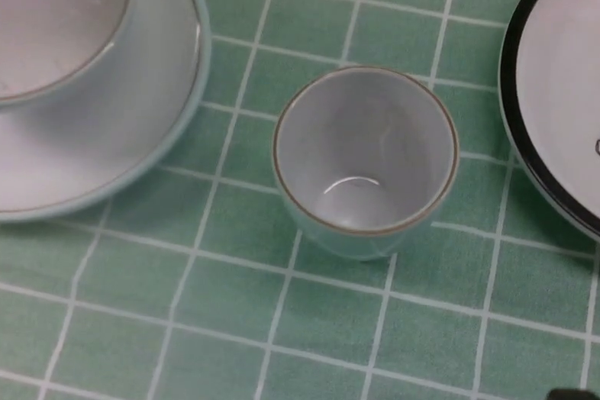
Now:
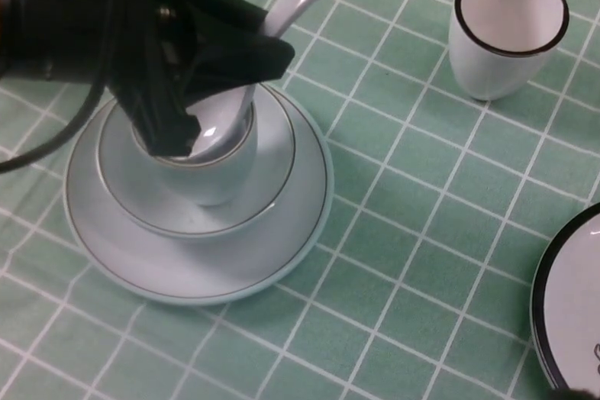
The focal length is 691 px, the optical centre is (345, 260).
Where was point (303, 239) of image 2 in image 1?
[183, 98]
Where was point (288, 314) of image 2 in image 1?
[190, 203]
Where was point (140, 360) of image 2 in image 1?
[5, 307]
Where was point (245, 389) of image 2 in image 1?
[153, 310]
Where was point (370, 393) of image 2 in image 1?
[320, 275]
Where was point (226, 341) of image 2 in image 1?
[114, 255]
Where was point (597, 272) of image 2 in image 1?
[577, 51]
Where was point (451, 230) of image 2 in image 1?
[378, 46]
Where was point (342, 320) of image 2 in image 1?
[262, 192]
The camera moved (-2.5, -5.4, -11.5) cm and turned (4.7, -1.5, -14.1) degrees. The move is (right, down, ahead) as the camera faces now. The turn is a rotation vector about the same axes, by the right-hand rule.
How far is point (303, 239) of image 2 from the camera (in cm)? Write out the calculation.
In image 1: (183, 98)
Lens distortion: small
Without the rotation = (183, 98) rotated by (-4.7, 1.5, 14.1) degrees = (241, 126)
Shift in y = 126 - 239 = -113 px
Pixels from centre = 126 - 260 = -134 px
Depth = (focal length · move down - pixels from centre · move ahead) / shift = (691 · (-5.4) - (-134) · (-11.5)) / (-113) = (-3731.4 - 1541) / (-113) = -5272.4 / (-113) = 46.7 cm
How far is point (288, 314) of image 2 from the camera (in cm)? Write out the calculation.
In image 1: (190, 203)
Lens distortion: small
Without the rotation = (190, 203) rotated by (-4.7, 1.5, 14.1) degrees = (221, 226)
Shift in y = 226 - 314 = -88 px
Pixels from centre = 226 - 260 = -34 px
Depth = (focal length · move down - pixels from centre · move ahead) / shift = (691 · (-5.4) - (-34) · (-11.5)) / (-88) = (-3731.4 - 391) / (-88) = -4122.4 / (-88) = 46.8 cm
